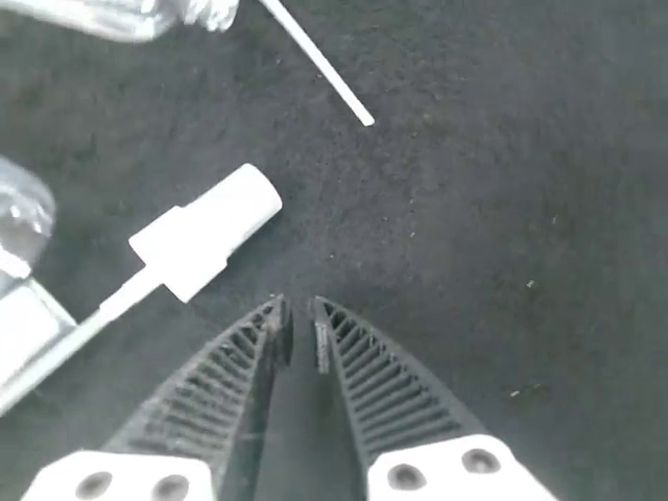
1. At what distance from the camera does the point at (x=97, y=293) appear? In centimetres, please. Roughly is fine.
14 centimetres
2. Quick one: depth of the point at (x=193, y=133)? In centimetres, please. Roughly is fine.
16 centimetres
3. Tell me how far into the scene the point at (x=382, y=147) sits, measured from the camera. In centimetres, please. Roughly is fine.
17 centimetres
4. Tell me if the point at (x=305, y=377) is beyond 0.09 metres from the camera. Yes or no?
yes
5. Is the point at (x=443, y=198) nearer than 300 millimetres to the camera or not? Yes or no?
yes
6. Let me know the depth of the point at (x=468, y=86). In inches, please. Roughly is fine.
7 inches
